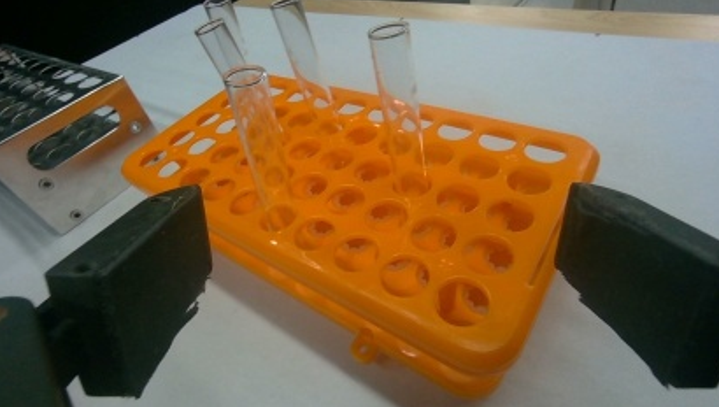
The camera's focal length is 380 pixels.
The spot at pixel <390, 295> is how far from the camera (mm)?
136 mm
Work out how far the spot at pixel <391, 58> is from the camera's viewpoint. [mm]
141 mm
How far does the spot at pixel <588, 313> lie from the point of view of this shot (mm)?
170 mm
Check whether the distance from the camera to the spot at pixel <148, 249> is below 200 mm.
Yes
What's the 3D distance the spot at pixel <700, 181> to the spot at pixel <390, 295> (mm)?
192 mm
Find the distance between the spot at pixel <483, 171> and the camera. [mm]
180 mm
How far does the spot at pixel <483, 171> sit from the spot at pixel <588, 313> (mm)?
79 mm
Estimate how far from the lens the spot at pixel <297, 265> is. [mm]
156 mm
